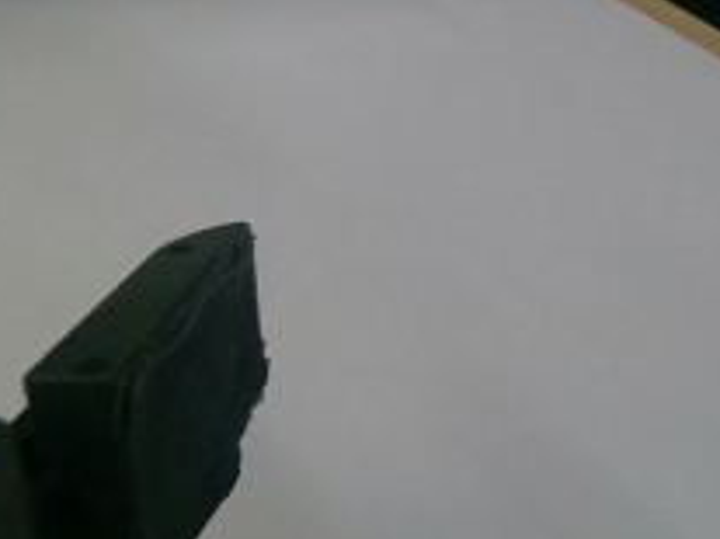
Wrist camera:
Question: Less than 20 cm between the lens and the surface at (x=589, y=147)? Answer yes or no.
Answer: No.

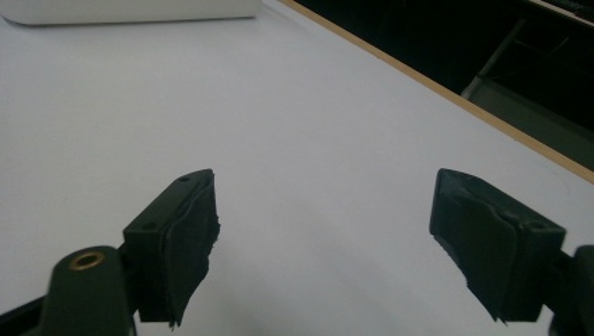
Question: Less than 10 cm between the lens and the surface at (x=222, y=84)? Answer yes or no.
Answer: No.

